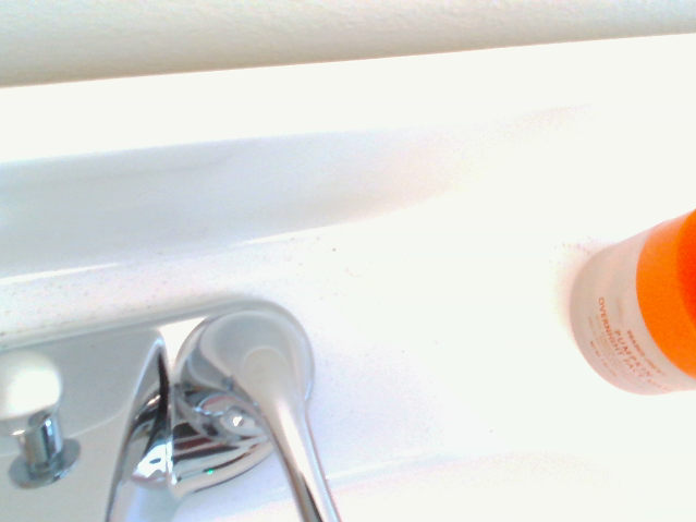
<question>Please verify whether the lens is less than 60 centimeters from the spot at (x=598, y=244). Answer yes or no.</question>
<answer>yes</answer>
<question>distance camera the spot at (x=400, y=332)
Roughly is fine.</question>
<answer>25 centimeters</answer>
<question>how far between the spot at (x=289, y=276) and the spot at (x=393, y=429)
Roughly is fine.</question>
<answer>7 centimeters</answer>
